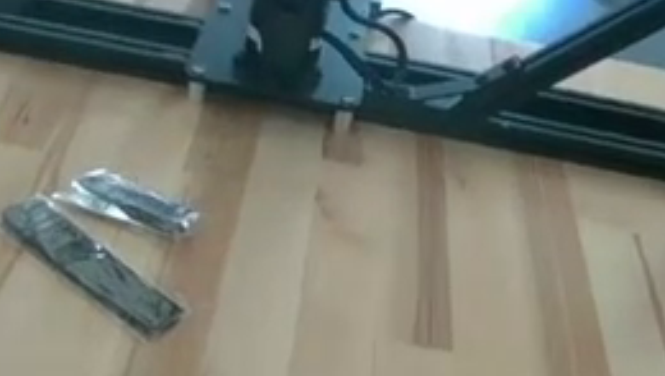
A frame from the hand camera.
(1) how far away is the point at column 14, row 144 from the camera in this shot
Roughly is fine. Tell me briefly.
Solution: The depth of the point at column 14, row 144 is 0.53 meters.
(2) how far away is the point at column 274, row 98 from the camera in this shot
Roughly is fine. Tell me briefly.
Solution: The depth of the point at column 274, row 98 is 0.60 meters.
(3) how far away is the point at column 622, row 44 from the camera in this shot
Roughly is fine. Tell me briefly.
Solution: The depth of the point at column 622, row 44 is 0.57 meters.
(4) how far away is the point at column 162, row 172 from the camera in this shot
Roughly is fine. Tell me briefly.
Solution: The depth of the point at column 162, row 172 is 0.53 meters.
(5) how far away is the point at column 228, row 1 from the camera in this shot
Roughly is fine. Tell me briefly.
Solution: The depth of the point at column 228, row 1 is 0.66 meters.
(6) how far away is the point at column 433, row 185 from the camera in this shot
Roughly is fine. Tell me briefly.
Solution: The depth of the point at column 433, row 185 is 0.58 meters.
